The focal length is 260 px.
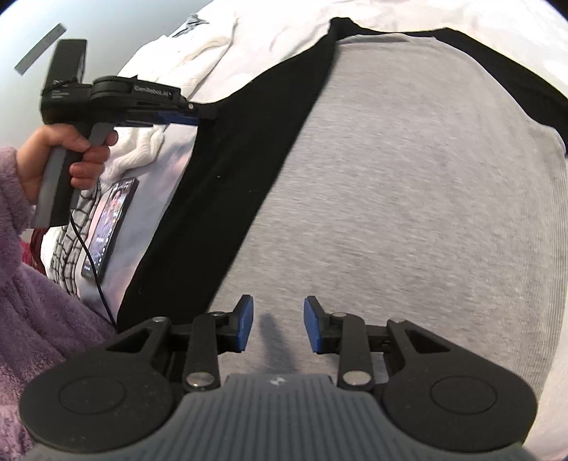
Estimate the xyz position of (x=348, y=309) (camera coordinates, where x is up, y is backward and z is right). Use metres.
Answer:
(-0.048, -0.173, 0.046)

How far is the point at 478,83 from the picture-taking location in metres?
0.19

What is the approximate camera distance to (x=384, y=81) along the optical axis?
0.24m

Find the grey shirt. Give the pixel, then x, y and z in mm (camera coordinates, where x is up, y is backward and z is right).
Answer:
(390, 195), at (32, -190, 84)

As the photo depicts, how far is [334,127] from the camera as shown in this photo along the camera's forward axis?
0.774ft

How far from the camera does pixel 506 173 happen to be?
0.15 m

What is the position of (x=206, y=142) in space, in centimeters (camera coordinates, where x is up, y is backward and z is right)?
(10.9, -28.2, -8.4)

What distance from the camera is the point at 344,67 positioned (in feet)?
0.88

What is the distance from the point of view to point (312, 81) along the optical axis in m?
0.27

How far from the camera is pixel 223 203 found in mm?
246

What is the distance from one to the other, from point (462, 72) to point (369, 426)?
1.098 feet

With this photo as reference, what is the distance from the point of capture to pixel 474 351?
12.6 centimetres

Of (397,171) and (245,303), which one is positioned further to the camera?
(397,171)

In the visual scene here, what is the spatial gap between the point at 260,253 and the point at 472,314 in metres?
0.17

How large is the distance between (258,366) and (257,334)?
0.079 ft

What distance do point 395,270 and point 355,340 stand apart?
0.11 metres

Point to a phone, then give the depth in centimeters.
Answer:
(110, 227), 32.2 centimeters

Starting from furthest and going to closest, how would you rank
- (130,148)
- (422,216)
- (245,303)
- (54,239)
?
(54,239), (130,148), (422,216), (245,303)

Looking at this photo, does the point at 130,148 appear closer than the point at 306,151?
No

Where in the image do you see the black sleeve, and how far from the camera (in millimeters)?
(220, 177), 258 millimeters
